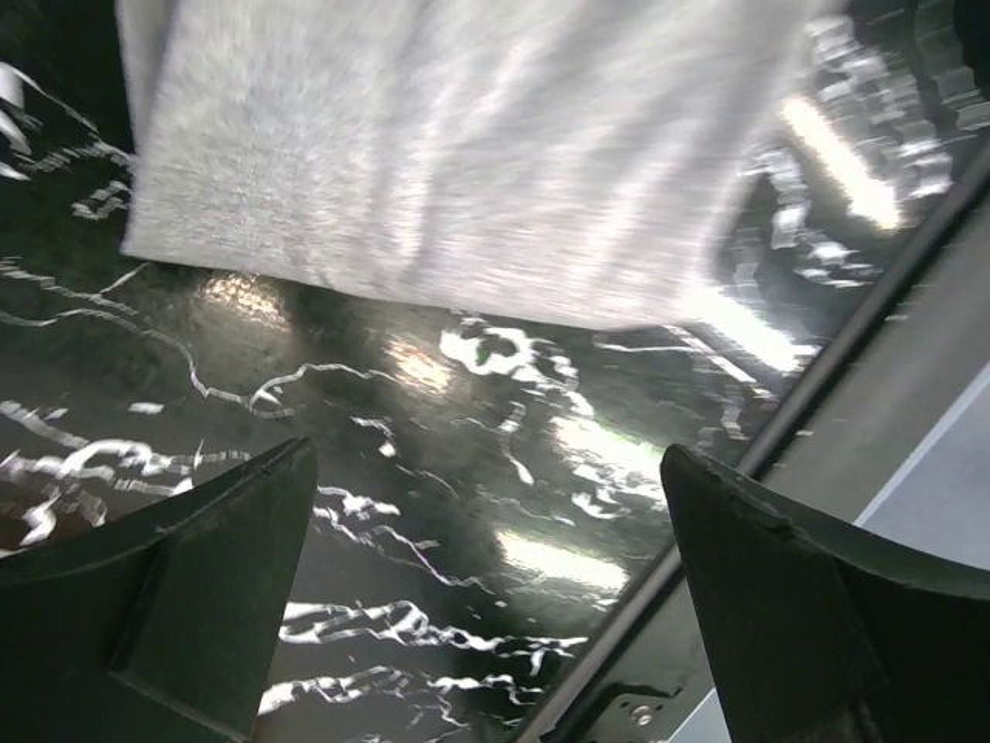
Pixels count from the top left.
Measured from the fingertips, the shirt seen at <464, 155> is 10.6 cm away.
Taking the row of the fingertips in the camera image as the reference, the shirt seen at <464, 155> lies above it.
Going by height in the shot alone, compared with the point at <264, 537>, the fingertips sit higher.
